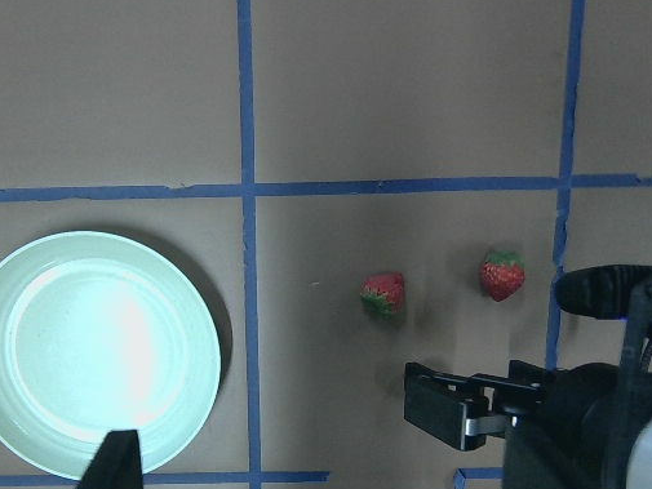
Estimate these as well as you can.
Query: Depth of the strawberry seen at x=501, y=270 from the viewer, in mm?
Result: about 438 mm
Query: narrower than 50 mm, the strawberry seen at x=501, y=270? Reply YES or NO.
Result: YES
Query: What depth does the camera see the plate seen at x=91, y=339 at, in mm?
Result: about 475 mm
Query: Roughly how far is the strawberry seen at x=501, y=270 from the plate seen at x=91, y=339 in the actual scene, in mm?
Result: about 316 mm
